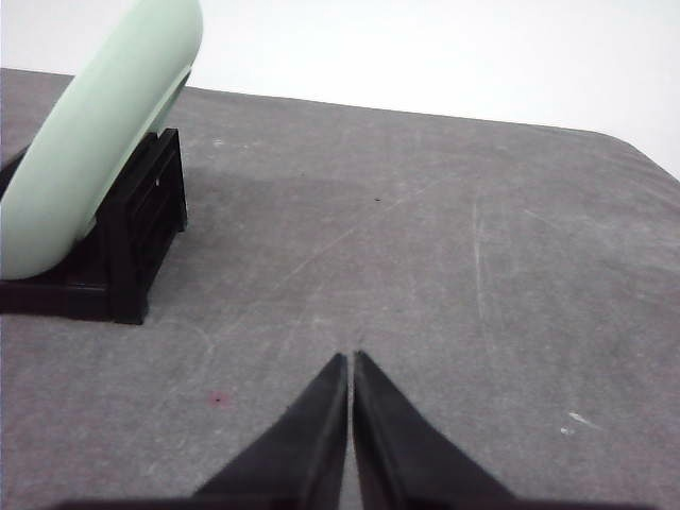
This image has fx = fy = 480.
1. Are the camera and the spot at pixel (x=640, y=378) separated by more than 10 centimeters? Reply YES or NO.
YES
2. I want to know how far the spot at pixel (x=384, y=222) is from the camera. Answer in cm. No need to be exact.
42 centimeters
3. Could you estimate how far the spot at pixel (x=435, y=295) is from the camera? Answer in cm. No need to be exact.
34 centimeters
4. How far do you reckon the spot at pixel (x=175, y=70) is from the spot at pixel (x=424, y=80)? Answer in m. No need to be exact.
0.48 meters
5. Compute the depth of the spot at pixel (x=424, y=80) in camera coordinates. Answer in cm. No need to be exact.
66 centimeters
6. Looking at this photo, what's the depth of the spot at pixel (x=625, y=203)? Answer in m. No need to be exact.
0.50 meters
